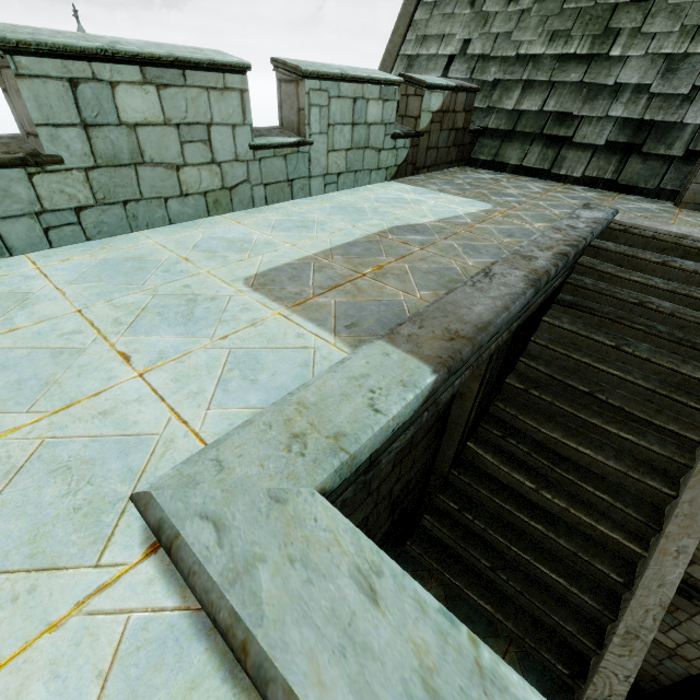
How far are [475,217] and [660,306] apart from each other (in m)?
2.88

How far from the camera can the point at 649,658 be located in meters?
8.66

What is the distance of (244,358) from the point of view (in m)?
2.31

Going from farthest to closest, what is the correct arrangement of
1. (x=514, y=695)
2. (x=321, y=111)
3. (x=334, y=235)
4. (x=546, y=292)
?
(x=321, y=111) > (x=546, y=292) > (x=334, y=235) > (x=514, y=695)

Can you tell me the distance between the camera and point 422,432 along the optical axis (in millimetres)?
3938

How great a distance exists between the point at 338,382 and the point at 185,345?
1137 mm

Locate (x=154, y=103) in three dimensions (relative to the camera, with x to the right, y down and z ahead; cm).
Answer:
(-206, -260, 369)

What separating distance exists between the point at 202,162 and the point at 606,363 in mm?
6013

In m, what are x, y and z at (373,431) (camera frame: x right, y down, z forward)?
(0.12, 0.41, 1.77)

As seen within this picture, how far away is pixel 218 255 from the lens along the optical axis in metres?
3.65

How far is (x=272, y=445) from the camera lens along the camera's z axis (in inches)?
65.4

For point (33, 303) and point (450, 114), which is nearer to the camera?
point (33, 303)

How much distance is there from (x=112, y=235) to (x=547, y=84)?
989 cm

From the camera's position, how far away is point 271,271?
3.40 metres

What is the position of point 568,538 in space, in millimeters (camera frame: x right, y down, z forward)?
(2686, 2323, 4309)

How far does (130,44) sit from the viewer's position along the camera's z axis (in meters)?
3.52

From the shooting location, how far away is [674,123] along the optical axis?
7.00 metres

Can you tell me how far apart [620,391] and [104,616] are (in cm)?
587

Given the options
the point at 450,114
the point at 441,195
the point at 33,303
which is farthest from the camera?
the point at 450,114

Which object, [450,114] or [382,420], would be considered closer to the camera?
[382,420]

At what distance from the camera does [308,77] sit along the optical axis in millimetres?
4891

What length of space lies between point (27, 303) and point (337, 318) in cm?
240
